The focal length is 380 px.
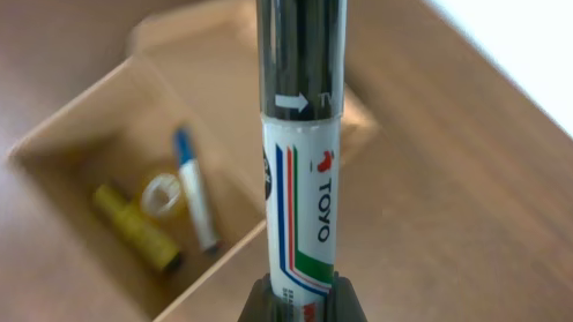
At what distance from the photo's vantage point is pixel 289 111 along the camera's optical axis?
2.65 inches

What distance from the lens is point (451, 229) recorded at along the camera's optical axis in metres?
0.432

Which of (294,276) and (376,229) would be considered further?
(376,229)

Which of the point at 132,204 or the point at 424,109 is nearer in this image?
the point at 132,204

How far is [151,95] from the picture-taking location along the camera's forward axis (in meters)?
0.419

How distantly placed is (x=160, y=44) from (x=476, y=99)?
372 mm

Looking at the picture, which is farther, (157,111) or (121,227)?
(157,111)

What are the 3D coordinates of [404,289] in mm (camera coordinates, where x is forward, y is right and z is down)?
(419, 135, 146)

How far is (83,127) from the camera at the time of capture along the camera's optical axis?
372 mm

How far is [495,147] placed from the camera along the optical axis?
0.449 meters

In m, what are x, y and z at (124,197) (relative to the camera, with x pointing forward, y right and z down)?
(0.420, -0.177, 0.040)

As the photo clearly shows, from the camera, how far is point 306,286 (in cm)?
7.9

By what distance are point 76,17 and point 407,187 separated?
1.433 ft

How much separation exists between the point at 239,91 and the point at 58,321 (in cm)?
30.5

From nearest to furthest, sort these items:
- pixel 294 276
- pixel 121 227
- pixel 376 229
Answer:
pixel 294 276, pixel 121 227, pixel 376 229

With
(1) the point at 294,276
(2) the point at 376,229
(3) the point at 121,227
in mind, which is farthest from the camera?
(2) the point at 376,229

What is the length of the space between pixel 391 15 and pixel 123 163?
0.368m

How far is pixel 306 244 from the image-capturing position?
0.249ft

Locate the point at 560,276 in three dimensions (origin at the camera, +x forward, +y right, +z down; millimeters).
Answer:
(429, 329, 138)

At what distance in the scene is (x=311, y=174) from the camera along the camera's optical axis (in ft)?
0.233

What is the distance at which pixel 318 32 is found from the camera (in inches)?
2.48

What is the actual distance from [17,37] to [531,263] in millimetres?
656

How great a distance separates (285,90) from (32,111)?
1.518ft
